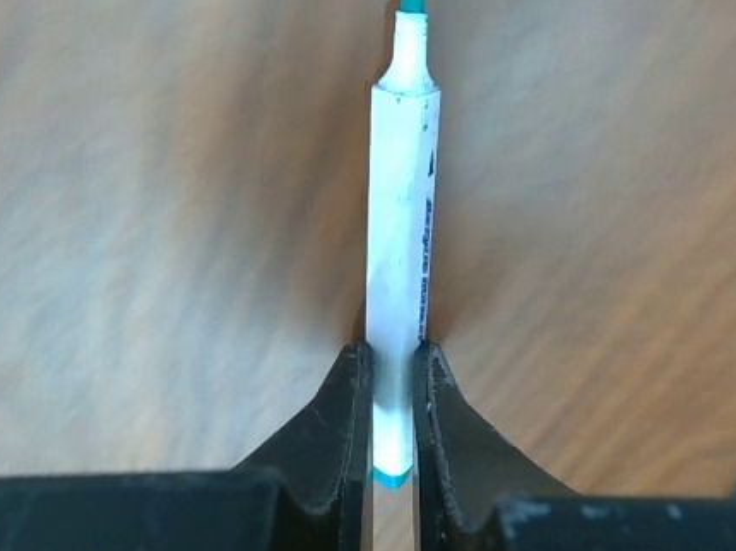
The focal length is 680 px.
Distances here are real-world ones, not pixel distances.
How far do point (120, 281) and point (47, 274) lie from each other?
0.59 inches

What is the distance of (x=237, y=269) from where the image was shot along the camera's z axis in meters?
0.145

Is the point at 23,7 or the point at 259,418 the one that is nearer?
the point at 23,7

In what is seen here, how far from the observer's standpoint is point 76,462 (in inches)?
6.55

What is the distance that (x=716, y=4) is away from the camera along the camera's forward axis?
124 mm

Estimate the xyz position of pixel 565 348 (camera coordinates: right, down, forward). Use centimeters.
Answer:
(4.7, 1.7, 15.7)

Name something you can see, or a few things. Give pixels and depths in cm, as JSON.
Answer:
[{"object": "green-tipped pen", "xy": [401, 183], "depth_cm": 12.7}]

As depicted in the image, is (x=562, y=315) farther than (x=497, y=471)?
Yes

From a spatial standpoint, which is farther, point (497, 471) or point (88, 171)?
point (88, 171)

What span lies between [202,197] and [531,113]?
0.068m

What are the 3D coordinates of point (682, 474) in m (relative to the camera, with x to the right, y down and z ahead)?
(0.085, 0.054, 0.178)

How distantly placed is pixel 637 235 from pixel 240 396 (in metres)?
0.097

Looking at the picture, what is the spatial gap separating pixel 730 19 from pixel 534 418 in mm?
98

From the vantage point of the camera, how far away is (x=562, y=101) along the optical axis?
131 mm

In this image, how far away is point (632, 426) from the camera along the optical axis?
0.555ft

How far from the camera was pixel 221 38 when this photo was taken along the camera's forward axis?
12.4cm

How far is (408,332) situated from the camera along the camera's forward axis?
142mm

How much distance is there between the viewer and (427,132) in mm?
124
